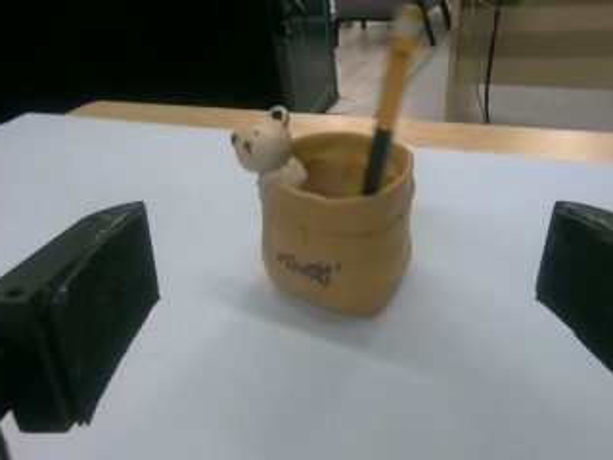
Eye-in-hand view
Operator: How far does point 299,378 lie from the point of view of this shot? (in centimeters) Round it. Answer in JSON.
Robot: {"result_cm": 20}
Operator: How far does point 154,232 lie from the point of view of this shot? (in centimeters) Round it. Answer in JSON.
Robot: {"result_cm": 32}
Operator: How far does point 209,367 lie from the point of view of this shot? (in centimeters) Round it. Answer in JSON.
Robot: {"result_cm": 21}
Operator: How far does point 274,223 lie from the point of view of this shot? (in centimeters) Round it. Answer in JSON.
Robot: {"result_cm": 21}
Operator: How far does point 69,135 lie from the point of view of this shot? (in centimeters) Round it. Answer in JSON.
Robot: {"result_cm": 51}
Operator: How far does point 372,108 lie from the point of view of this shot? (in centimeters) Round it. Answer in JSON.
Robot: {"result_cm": 220}
